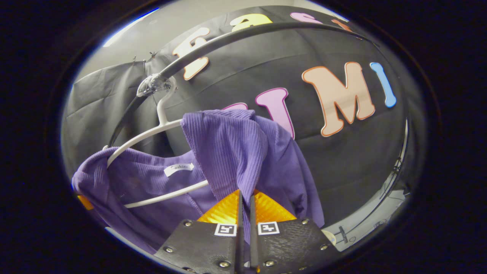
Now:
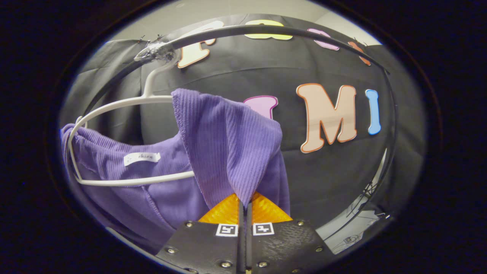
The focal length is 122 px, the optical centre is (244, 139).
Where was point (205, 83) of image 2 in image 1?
[215, 89]
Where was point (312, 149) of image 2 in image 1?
[332, 132]
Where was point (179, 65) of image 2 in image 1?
[185, 77]
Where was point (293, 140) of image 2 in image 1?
[312, 126]
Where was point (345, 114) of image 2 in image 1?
[358, 91]
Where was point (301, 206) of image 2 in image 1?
[333, 191]
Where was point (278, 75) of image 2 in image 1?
[280, 66]
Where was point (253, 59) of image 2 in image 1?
[252, 56]
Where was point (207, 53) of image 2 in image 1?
[207, 60]
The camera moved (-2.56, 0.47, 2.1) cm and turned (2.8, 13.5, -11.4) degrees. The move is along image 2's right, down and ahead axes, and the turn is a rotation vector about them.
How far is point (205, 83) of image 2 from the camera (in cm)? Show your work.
In image 1: (215, 89)
Lens distortion: too large to triangulate
Depth by eye ~ 42.0 cm
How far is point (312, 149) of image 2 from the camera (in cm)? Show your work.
In image 1: (332, 132)
Lens distortion: too large to triangulate
Depth by eye ~ 45.8 cm
